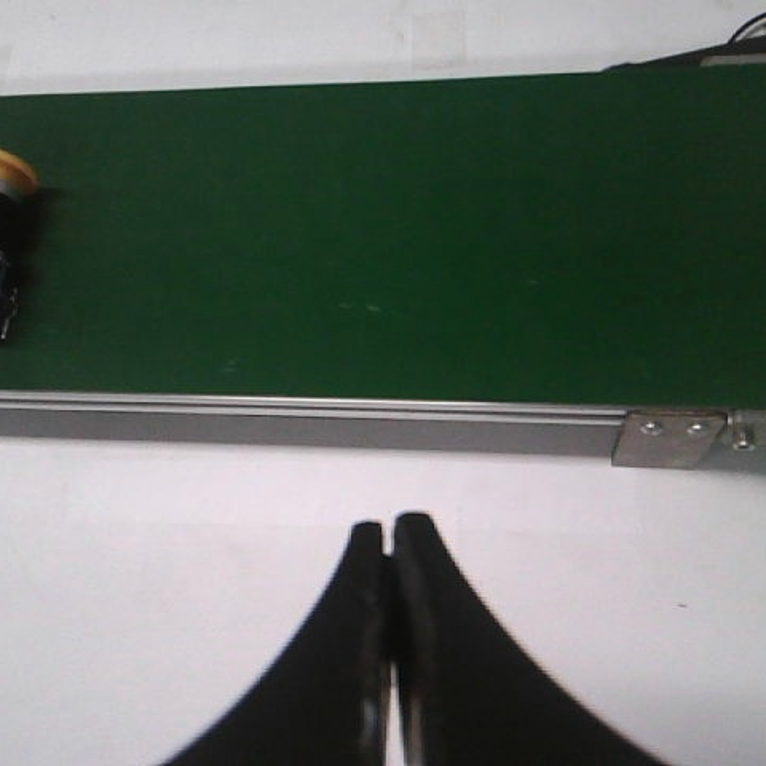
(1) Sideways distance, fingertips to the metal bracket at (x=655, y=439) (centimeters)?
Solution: 9.9 cm right
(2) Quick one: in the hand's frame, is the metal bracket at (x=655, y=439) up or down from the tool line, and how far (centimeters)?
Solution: 5.8 cm down
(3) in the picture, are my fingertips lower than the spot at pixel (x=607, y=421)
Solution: Yes
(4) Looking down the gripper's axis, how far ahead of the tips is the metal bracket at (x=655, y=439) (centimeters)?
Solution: Approx. 16.7 cm
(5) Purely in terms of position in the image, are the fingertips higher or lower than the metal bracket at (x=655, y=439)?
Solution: Lower
